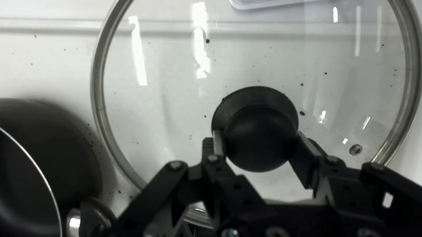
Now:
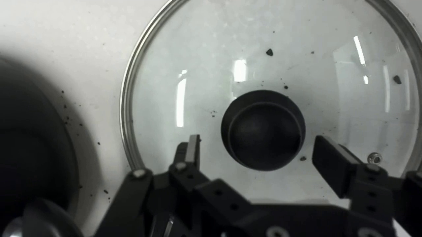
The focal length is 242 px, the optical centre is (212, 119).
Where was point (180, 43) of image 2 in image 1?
[166, 92]
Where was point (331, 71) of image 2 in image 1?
hidden
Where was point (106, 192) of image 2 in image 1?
[120, 192]
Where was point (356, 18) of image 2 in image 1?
[275, 78]
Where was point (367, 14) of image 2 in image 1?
[281, 75]
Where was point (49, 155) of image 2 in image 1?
[85, 170]
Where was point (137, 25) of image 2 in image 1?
[138, 80]
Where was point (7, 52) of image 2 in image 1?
[48, 98]
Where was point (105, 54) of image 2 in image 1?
[116, 99]
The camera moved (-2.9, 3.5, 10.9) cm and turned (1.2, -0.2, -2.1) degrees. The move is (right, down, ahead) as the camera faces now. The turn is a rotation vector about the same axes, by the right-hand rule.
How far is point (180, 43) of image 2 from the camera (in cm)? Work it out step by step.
In image 1: (166, 92)
Lens distortion: small
Corrected for the turn = (166, 92) rotated by (-1.2, 0.2, 2.1) degrees = (168, 95)
Shift in y = 95 − 43 = 52 px
Pixels from centre = 95 − 119 = -24 px
Depth = (focal length × move down − pixels from centre × move ahead) / shift = (242 × 3.5 − (-24) × 10.9) / 52 = (847 − (-261.6)) / 52 = 1108.6 / 52 = 21.3 cm
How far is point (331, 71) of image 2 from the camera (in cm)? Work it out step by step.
In image 1: hidden, so can't triangulate
Estimated depth ≈ 19.3 cm
